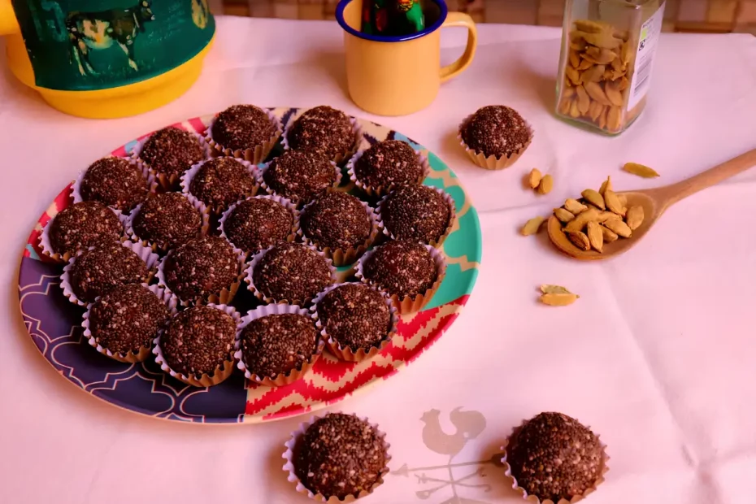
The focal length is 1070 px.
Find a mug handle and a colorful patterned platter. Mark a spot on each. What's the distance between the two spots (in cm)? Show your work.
Mug handle: pixel (468, 49), depth ≈ 71.9 cm
Colorful patterned platter: pixel (233, 391), depth ≈ 54.6 cm
Difference across the image ≈ 24.8 cm
Depth difference = 71.9 − 54.6 = 17.3 cm
Straight-line distance = √(difference across the image² + depth difference²) = √(24.8² + 17.3²) = 30.2 cm
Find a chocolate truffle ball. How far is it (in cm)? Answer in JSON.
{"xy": [127, 319], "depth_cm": 54.6}
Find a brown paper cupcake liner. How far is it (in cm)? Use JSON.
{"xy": [128, 245], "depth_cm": 59.5}
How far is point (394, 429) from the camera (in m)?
0.54
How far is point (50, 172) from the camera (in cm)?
67.9
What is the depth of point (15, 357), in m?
0.57
